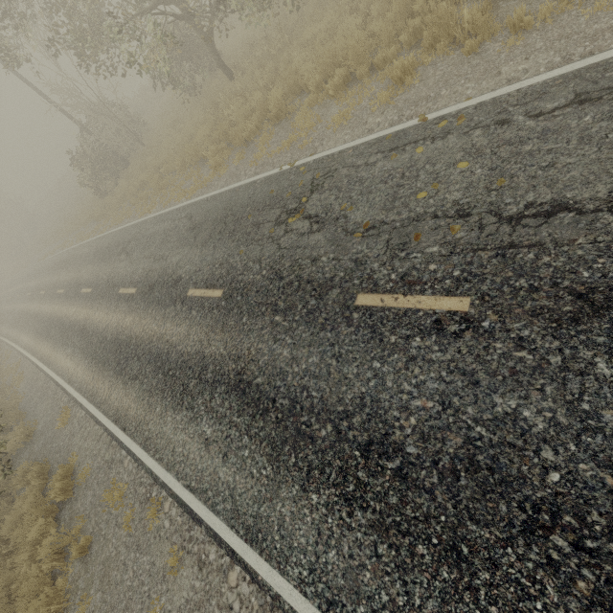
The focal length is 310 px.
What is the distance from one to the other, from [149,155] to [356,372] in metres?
21.1

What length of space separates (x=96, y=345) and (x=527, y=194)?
12017 mm

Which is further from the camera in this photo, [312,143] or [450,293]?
[312,143]

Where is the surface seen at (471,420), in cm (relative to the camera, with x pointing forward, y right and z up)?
(303, 163, -113)

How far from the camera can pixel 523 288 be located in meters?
3.24

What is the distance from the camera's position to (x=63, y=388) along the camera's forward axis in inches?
423

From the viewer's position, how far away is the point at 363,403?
3777mm

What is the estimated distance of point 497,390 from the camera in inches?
118

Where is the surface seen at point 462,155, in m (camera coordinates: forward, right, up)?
(4.52, 2.30, 2.23)

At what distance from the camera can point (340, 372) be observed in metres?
4.16

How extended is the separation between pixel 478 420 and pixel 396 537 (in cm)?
142

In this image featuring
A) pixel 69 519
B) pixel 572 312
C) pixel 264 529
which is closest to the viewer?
pixel 572 312

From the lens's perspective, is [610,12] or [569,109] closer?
[569,109]

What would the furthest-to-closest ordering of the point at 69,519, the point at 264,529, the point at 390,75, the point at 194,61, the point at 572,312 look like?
1. the point at 194,61
2. the point at 69,519
3. the point at 390,75
4. the point at 264,529
5. the point at 572,312

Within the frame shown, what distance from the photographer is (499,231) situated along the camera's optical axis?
3.66m

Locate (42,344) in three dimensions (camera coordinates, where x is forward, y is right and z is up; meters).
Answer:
(14.80, -12.75, -1.83)

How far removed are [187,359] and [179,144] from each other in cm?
1246

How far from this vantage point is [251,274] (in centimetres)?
643

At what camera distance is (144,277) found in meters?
10.1

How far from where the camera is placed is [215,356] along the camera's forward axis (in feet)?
19.6

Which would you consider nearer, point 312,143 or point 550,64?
point 550,64

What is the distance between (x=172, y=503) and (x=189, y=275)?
5182 millimetres

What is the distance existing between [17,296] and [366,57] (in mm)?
33397
